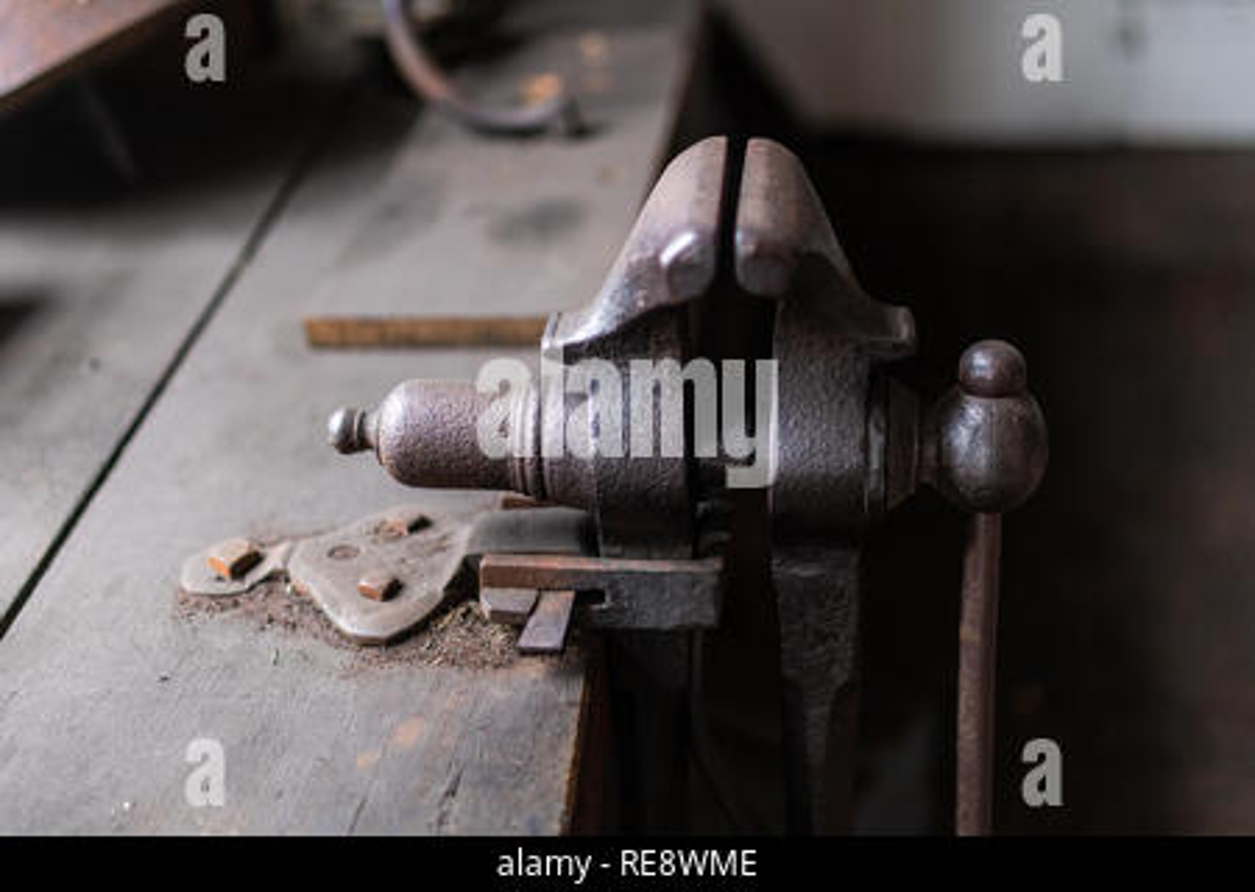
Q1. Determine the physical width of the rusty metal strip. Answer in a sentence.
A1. The rusty metal strip has a width of 1.6 cm.

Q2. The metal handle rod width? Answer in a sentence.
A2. The real width of the metal handle rod is roughly 1.7 cm.

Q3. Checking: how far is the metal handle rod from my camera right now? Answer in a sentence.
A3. The estimated depth of the metal handle rod from the camera is 106.0 cm.

